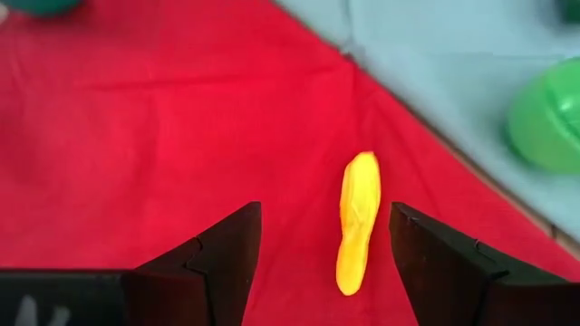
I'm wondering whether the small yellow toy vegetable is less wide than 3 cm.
yes
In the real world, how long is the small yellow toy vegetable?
6.6 cm
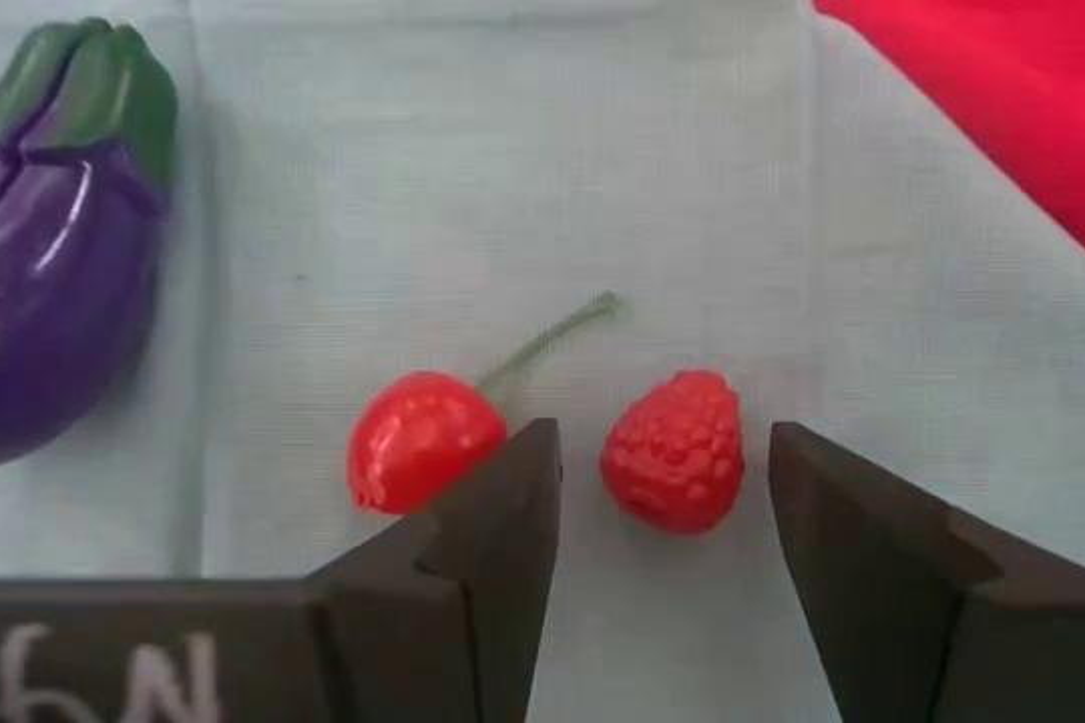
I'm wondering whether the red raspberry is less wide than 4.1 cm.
yes
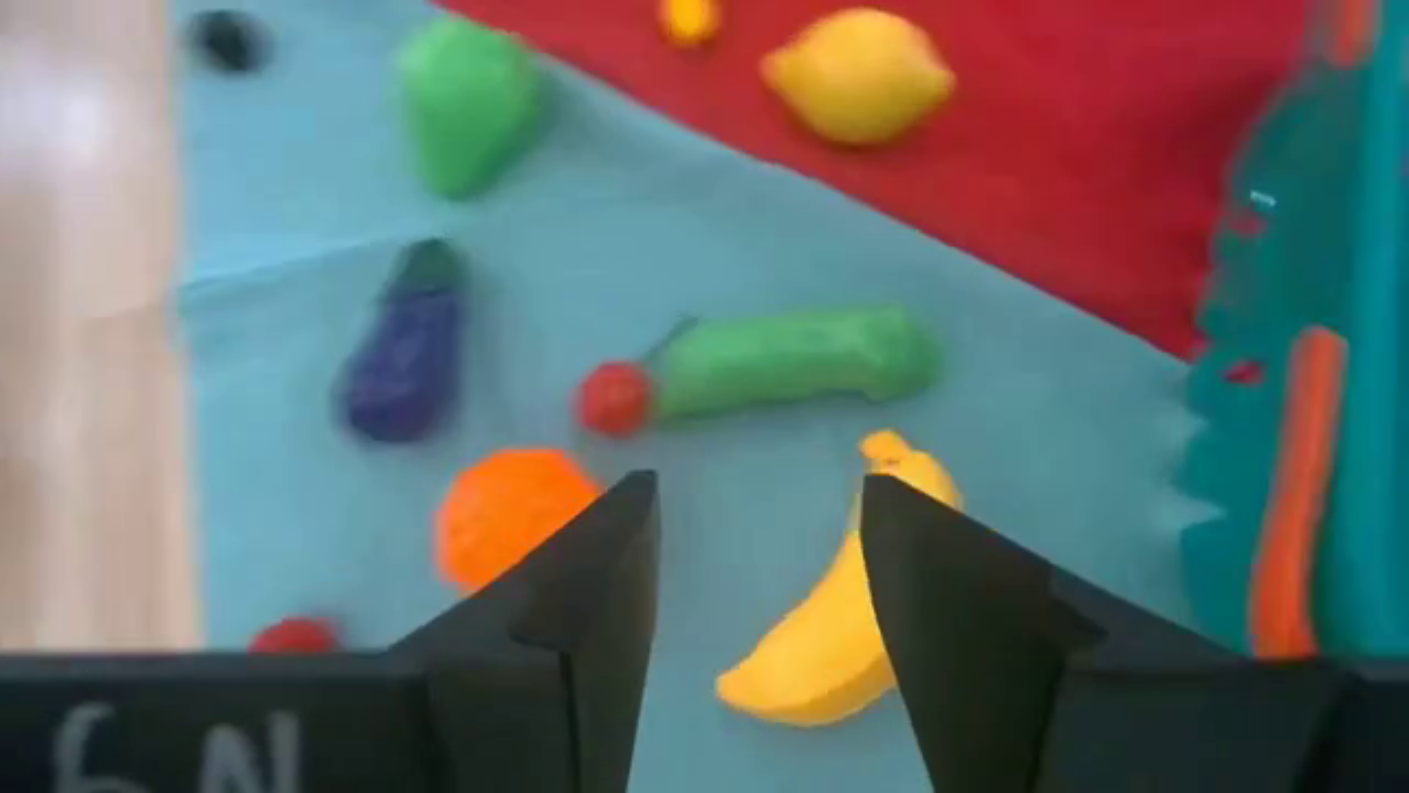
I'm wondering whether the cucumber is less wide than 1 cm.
no
